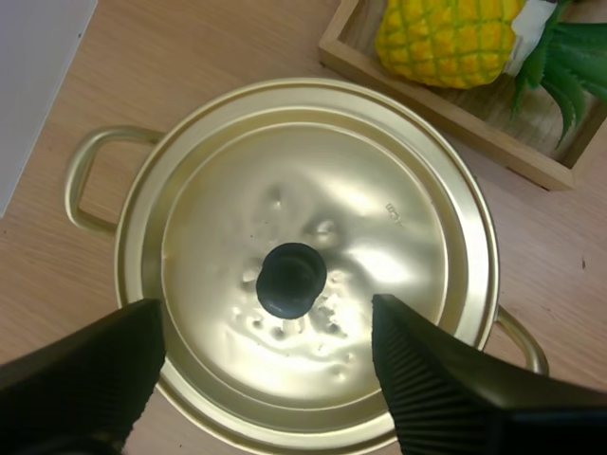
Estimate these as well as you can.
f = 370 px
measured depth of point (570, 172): 19.5 centimetres
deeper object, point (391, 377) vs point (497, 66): point (497, 66)
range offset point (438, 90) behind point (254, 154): 4.2 centimetres
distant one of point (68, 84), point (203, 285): point (68, 84)
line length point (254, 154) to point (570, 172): 16.6 centimetres
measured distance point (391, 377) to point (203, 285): 10.3 centimetres
